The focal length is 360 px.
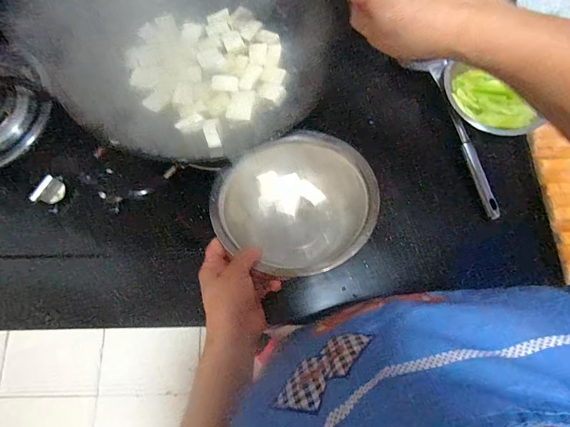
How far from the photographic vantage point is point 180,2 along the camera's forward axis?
52.2 centimetres

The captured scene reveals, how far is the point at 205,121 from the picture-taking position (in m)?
0.476

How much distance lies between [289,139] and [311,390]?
0.304m

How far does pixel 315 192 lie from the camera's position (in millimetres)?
491

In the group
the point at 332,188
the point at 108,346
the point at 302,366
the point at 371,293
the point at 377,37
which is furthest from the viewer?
the point at 108,346

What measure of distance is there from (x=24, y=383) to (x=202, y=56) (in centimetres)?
147.2

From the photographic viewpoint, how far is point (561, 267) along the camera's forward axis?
49.6cm

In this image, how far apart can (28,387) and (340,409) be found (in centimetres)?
160.2

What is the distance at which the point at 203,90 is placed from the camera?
489 mm

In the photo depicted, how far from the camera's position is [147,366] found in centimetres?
132.1

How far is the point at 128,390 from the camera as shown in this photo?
1.269m

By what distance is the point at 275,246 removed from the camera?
0.478 m

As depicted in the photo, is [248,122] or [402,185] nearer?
[248,122]

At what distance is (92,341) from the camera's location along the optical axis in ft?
5.166

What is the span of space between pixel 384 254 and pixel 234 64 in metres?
0.350

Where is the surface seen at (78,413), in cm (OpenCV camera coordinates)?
(-85.5, 82.8, 147.7)

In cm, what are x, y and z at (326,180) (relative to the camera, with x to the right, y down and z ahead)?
(5.4, -4.4, 46.8)

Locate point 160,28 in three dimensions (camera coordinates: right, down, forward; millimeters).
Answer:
(-182, -271, 521)

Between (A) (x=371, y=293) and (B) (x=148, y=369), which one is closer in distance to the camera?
(A) (x=371, y=293)

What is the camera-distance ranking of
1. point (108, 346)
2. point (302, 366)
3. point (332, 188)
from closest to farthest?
point (302, 366) → point (332, 188) → point (108, 346)

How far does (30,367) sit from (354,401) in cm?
160.5

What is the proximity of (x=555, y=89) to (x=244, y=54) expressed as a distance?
0.380 m

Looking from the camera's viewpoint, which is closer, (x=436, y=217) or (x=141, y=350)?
(x=436, y=217)
